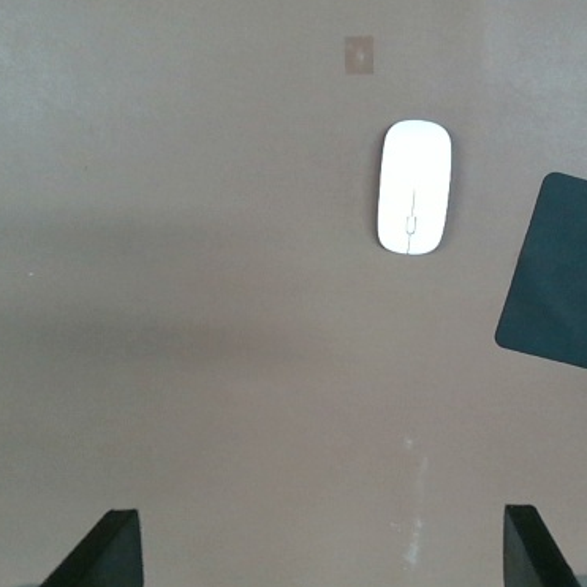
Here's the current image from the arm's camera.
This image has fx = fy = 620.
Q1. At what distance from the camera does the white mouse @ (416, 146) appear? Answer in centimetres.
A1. 51.2 cm.

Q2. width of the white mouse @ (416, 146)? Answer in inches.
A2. 2.3 in.

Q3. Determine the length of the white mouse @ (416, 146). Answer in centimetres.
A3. 11.3 cm.

